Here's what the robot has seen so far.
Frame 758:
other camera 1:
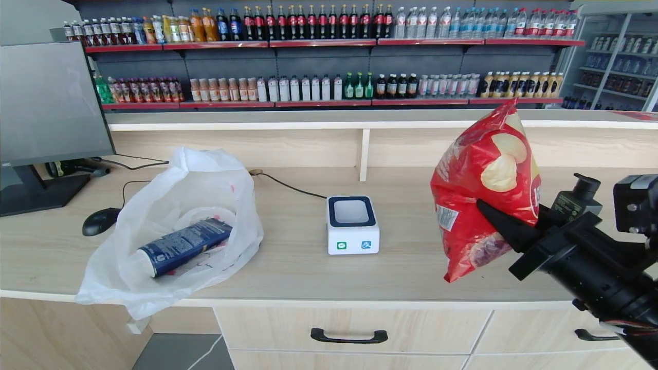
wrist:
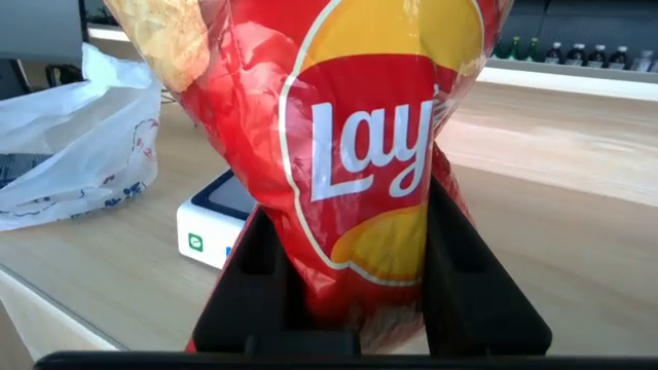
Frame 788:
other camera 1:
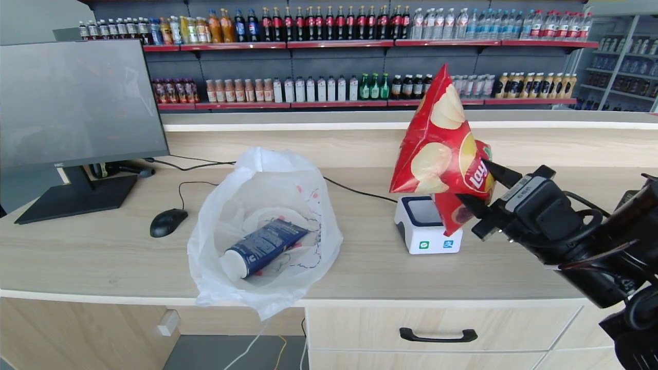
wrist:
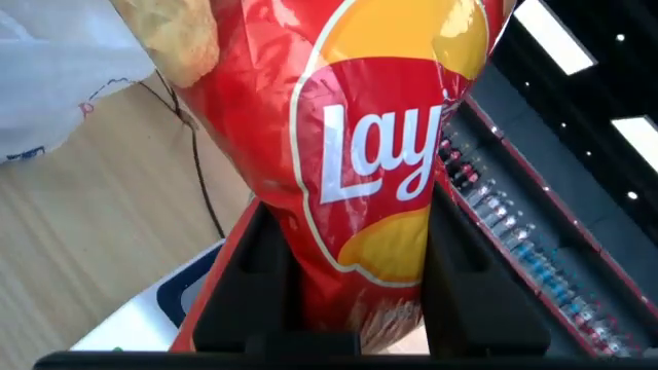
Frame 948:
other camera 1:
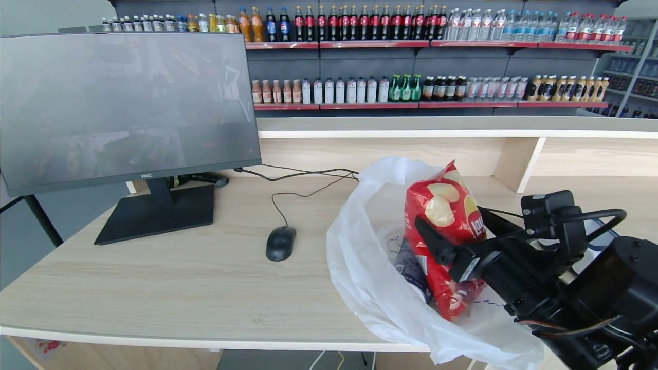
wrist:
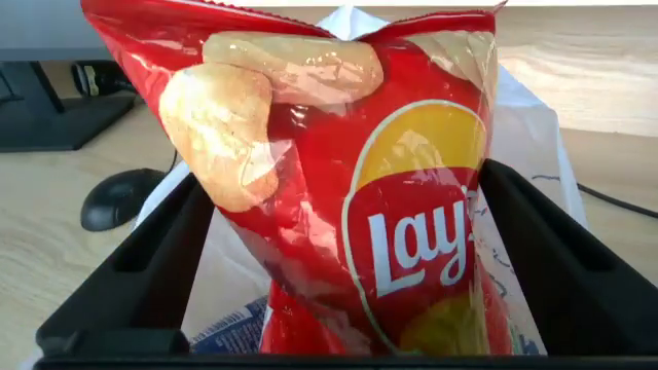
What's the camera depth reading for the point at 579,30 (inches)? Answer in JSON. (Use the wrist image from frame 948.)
{"result_in": 14.0}

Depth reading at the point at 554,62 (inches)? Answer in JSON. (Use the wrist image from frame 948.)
{"result_in": 15.0}

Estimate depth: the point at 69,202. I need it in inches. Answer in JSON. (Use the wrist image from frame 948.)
{"result_in": 13.5}

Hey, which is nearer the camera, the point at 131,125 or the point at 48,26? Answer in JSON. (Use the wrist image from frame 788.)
{"result": "point at 48,26"}

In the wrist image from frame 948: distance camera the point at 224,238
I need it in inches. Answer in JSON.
{"result_in": 9.1}

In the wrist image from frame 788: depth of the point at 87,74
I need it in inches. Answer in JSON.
{"result_in": 8.5}

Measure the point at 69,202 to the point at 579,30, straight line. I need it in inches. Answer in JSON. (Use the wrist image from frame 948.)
{"result_in": 22.4}

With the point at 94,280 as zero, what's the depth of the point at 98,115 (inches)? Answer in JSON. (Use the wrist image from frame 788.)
{"result_in": 4.9}

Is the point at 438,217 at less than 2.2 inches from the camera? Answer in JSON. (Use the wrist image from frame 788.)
{"result": false}

